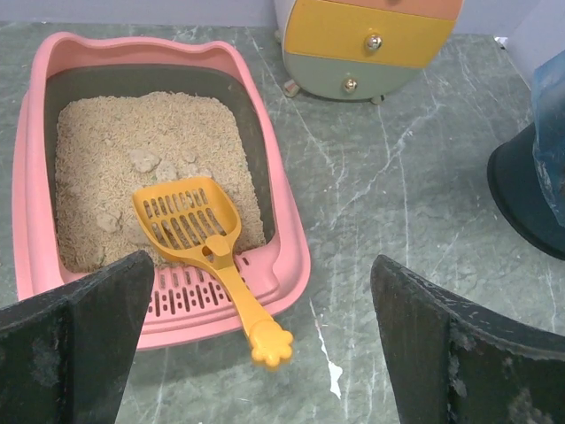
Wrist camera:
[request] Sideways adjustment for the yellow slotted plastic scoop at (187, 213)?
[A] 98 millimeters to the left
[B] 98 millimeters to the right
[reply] A
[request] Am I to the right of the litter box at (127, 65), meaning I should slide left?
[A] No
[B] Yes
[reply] B
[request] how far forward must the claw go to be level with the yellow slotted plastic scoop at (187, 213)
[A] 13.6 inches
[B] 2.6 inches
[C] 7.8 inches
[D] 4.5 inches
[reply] C
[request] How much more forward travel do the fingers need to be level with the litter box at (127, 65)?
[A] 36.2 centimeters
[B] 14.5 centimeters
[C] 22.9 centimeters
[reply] A
